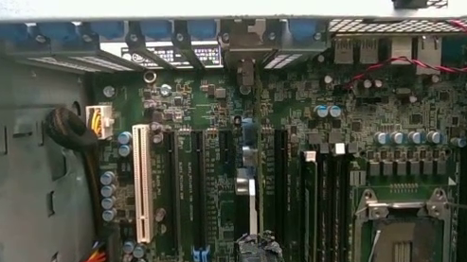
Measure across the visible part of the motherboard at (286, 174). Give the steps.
Physical size ≈ 27.3 cm
Edges: (100, 179), (461, 170)
Apparent size = √((461 − 100)² + (179 − 170)²) = 361 px
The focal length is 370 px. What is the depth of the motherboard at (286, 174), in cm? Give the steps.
Distance = focal length × physical size ÷ apparent size = 370 × 27.3 ÷ 361 = 28.0 cm
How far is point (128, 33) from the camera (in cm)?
16.4
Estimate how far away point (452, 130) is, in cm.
28.3
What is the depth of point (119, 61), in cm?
20.7
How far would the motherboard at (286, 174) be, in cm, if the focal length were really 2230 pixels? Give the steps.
Distance = focal length × physical size ÷ apparent size = 2230 × 27.3 ÷ 361 = 168.6 cm
